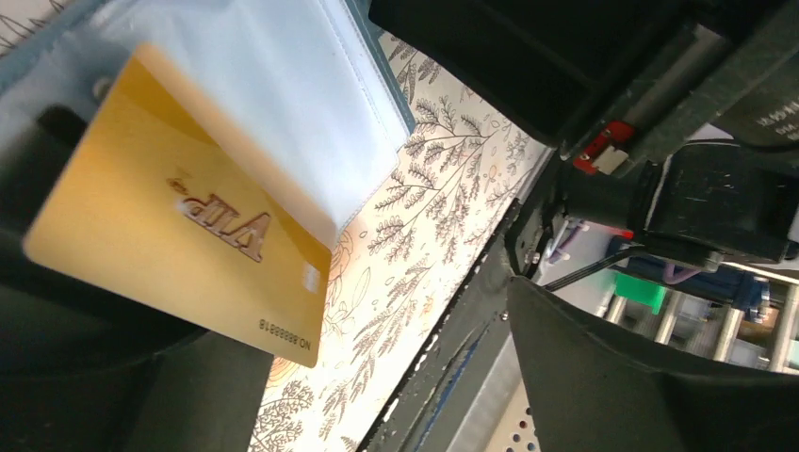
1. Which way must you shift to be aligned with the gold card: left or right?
left
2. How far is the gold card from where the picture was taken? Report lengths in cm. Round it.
8
